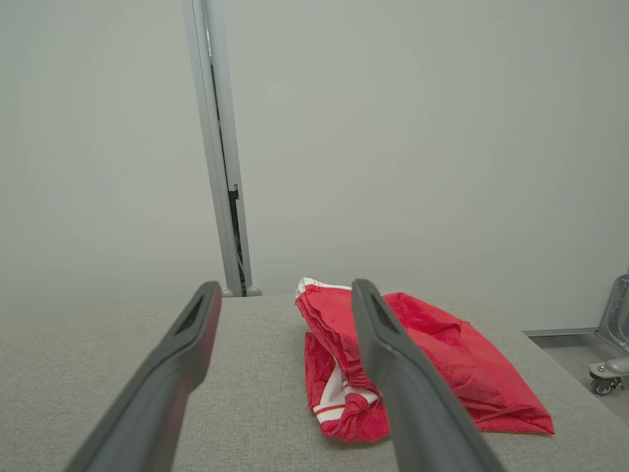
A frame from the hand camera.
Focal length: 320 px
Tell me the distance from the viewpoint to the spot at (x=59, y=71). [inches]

approx. 24.8 in

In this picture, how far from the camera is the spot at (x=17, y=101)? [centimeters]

approx. 62.9 cm

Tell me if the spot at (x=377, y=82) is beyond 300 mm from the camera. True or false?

true

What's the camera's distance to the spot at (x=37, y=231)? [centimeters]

approx. 70.4 cm

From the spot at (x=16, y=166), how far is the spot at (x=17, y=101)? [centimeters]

approx. 13.9 cm

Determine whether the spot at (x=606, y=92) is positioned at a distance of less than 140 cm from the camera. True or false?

true

